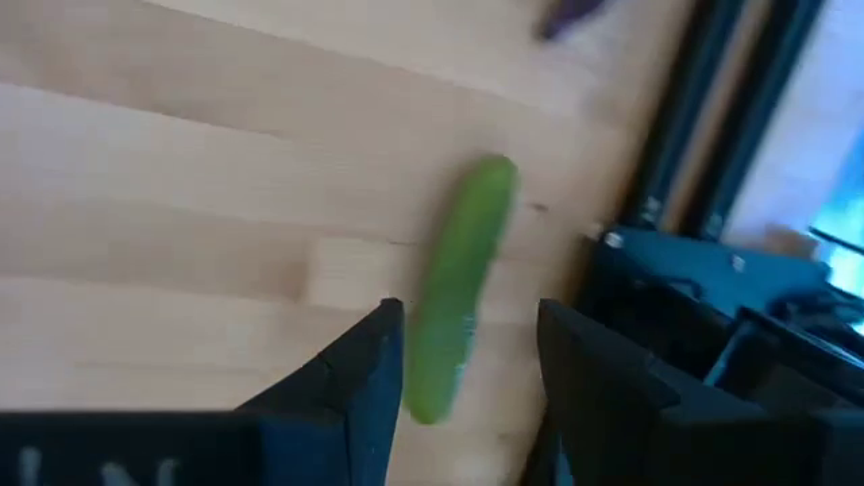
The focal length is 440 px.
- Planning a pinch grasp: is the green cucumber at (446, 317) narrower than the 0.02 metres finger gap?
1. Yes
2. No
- 2
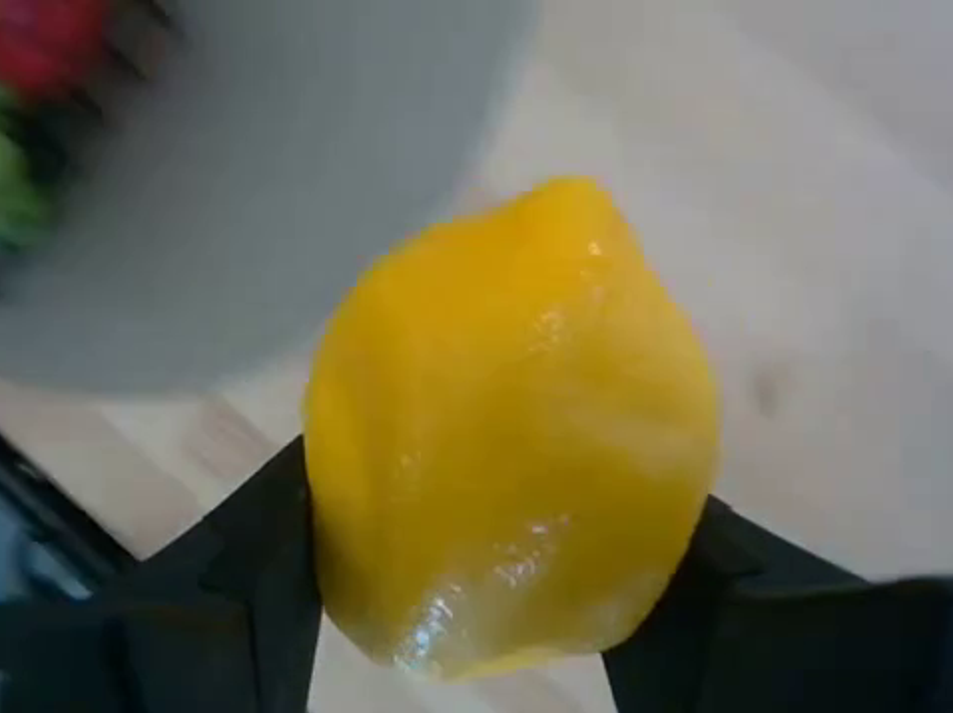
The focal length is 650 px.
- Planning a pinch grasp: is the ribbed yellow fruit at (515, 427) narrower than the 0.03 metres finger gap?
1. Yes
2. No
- 2
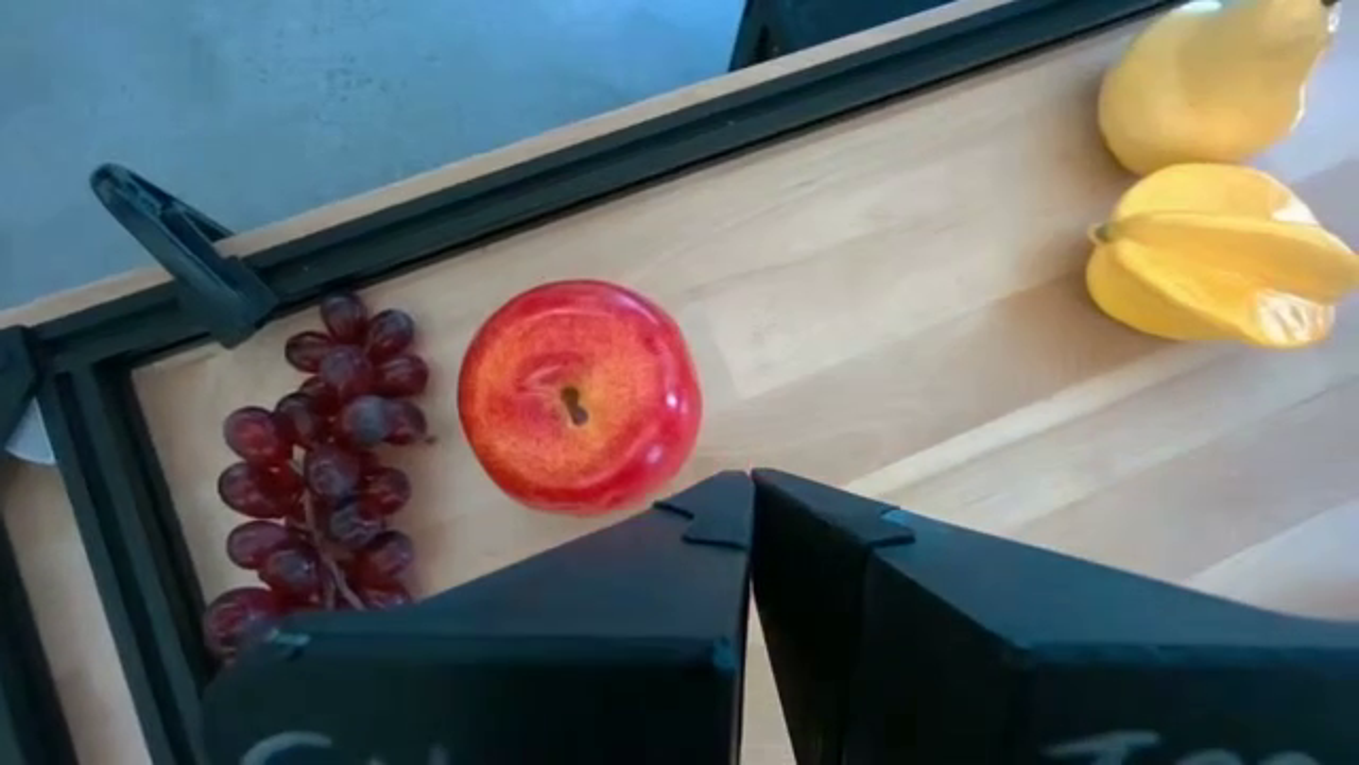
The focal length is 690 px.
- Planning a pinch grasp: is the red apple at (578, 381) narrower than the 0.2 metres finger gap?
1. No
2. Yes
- 2
